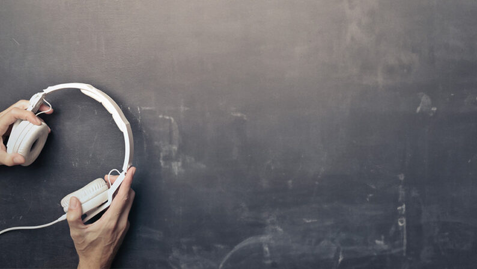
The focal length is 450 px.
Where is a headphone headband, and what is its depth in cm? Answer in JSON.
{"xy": [107, 106], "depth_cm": 63.5}
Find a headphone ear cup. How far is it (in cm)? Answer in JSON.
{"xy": [88, 195], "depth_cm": 63.6}
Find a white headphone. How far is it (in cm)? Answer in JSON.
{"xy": [39, 133], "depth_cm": 64.5}
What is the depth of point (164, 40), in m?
0.692
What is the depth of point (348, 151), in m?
0.719
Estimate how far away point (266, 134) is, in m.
0.708
